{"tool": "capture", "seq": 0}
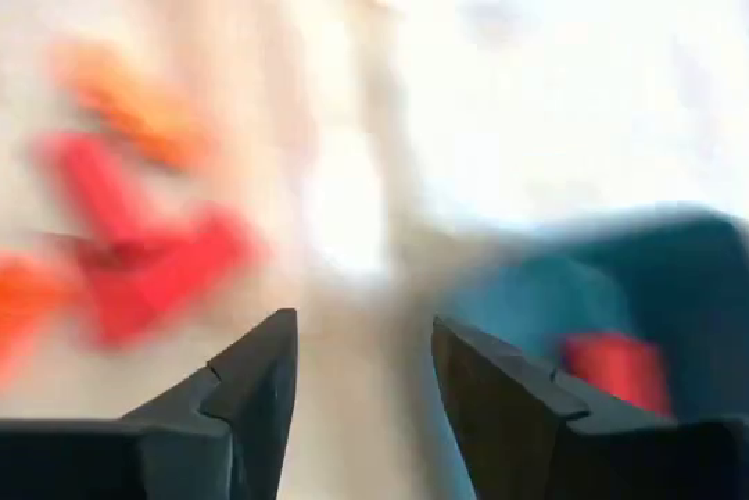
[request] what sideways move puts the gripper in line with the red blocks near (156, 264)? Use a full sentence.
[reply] The left/right gap between the gripper fingers and the red blocks near (156, 264) measures 86 mm left.
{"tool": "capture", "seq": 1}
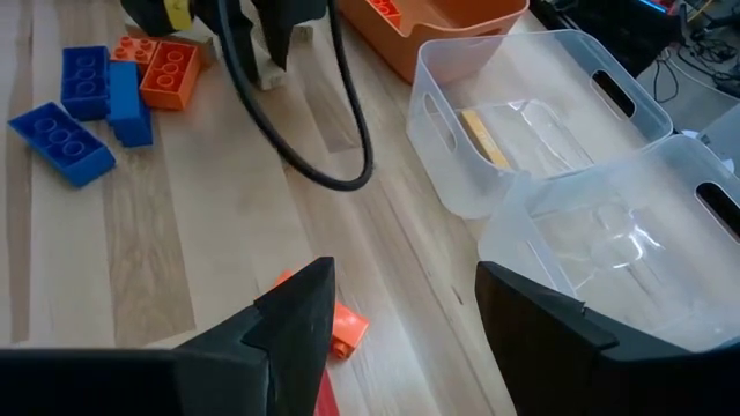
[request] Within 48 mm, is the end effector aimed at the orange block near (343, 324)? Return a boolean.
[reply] False
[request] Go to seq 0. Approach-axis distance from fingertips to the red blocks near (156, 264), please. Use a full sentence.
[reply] The axial distance from the jaws to the red blocks near (156, 264) is 88 mm.
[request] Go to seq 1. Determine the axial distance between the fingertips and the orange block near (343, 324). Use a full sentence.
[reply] Measured along the approach axis, the fingertips are short of the orange block near (343, 324) by 95 mm.
